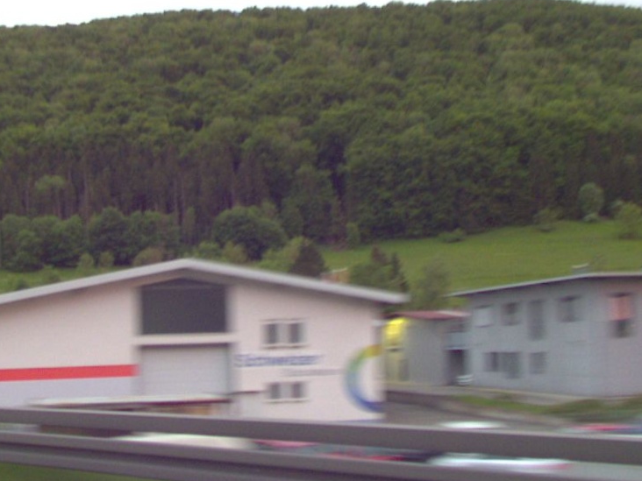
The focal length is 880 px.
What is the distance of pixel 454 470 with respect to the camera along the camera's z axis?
5.81 meters

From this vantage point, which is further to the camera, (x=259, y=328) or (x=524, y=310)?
(x=524, y=310)

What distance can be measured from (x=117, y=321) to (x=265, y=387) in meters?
8.32

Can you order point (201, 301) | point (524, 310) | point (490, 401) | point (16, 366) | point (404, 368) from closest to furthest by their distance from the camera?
point (16, 366), point (201, 301), point (490, 401), point (524, 310), point (404, 368)

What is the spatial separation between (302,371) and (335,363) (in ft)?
5.99

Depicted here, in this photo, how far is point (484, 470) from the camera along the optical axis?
18.6ft

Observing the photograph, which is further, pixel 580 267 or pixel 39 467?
pixel 580 267

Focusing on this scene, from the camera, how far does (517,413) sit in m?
50.3

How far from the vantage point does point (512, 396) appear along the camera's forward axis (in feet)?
174

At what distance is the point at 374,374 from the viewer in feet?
153

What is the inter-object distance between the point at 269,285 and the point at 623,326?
78.9 feet

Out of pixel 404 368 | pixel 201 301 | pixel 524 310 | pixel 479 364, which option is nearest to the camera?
pixel 201 301

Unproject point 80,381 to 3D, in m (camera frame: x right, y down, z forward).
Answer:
(-11.94, 6.75, 41.99)

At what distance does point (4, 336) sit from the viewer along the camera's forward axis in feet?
135

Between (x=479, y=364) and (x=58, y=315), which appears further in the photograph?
(x=479, y=364)

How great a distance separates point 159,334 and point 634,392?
92.3ft

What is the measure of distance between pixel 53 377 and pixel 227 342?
8.97 meters

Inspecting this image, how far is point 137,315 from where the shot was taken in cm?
4333

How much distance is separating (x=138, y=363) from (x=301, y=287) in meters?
9.10

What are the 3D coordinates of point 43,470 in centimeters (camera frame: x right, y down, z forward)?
(-288, 232, 864)

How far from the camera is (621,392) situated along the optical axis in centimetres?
5283

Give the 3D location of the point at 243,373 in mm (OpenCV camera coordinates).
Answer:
(-3961, 6621, 44468)

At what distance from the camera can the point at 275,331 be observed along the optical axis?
45653 millimetres
